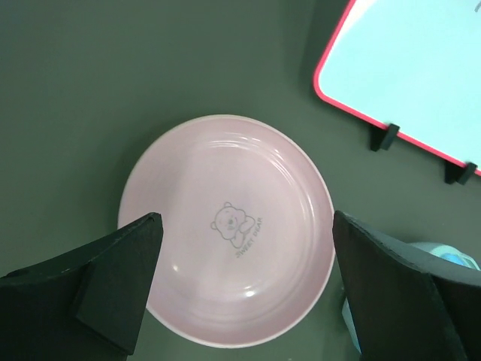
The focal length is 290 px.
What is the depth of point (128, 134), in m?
0.27
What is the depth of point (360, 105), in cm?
33.3
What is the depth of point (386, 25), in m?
0.30
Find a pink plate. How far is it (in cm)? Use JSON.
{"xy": [226, 234], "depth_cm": 27.8}
